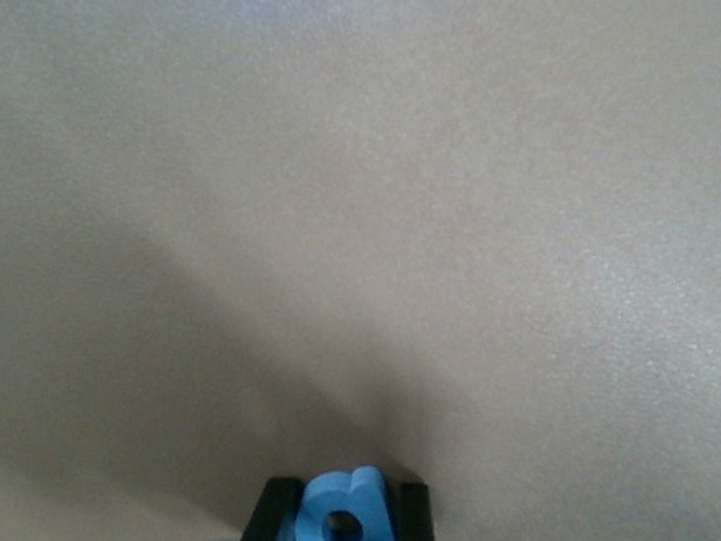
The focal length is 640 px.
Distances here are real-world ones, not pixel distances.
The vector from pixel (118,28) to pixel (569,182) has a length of 10.1 centimeters.
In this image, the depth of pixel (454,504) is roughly 15.3 centimeters.
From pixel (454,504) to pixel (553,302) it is 5.5 centimeters.
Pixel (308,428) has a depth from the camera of 15.0 centimeters.
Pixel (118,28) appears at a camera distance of 13.7 centimeters.
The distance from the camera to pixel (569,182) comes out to 13.9 centimeters.
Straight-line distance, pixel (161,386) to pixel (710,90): 13.9 centimeters.
